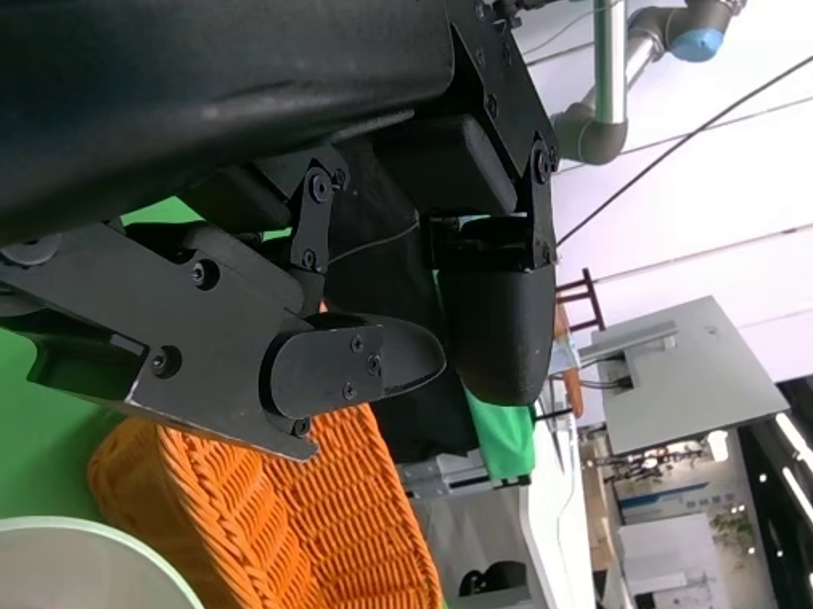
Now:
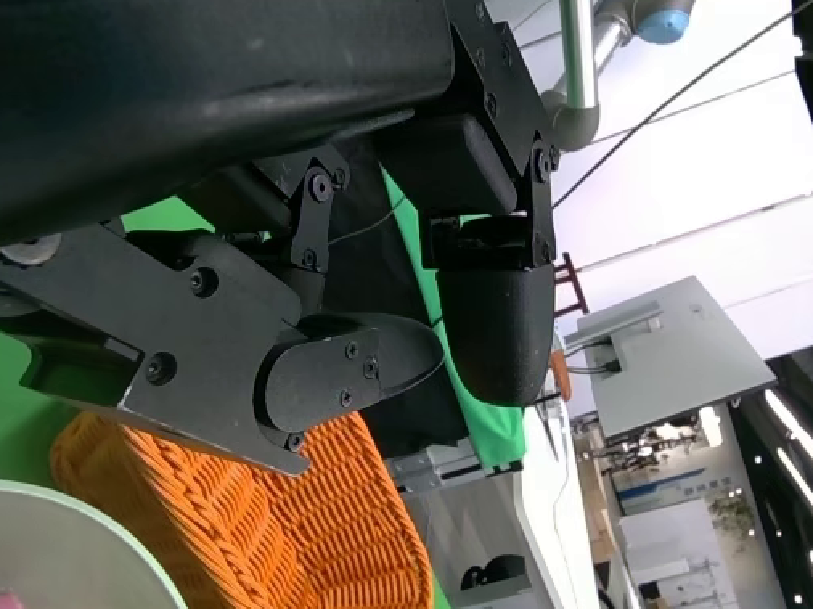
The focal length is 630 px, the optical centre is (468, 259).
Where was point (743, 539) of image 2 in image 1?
[742, 556]
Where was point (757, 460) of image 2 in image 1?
[762, 478]
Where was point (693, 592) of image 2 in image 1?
[689, 606]
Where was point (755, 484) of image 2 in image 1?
[759, 502]
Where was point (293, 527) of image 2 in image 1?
[309, 541]
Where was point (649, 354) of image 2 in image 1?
[663, 372]
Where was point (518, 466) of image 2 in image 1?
[526, 481]
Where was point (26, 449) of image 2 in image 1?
[64, 463]
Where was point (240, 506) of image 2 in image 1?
[260, 519]
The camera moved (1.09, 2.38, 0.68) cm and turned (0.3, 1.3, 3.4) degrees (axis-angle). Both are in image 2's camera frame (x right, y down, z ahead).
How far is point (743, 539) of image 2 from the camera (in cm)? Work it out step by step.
Match in image 1: (742, 556)
Lens distortion: small
With the camera's turn undone = (742, 556) rotated by (-0.3, -1.3, -3.4) degrees = (743, 541)
Disparity in y = 541 − 539 = 2 px, too small to triangulate
Depth ≈ 456.5 cm
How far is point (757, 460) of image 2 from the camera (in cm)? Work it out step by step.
Match in image 1: (762, 478)
Lens distortion: small
With the camera's turn undone = (762, 478) rotated by (-0.3, -1.3, -3.4) degrees = (758, 462)
Disparity in y = 462 − 460 = 2 px, too small to triangulate
Depth ≈ 452.2 cm
